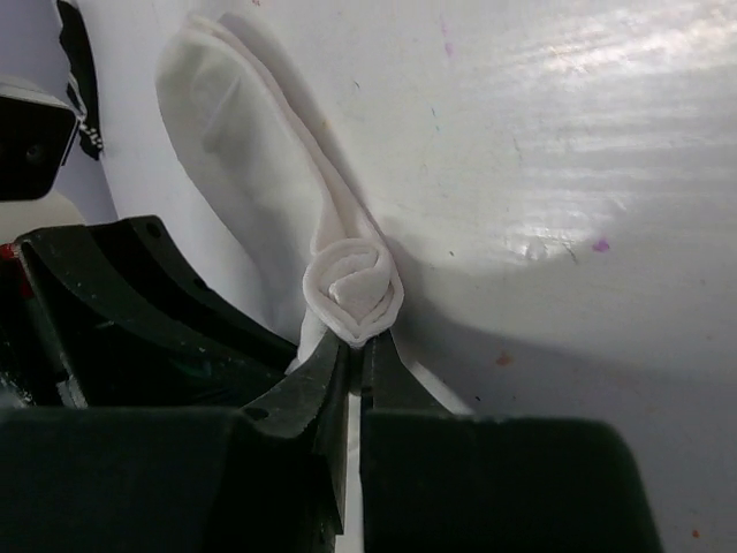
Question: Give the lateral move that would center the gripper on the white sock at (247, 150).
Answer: 4.9 centimeters left.

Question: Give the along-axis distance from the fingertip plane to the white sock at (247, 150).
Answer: 7.5 centimeters.

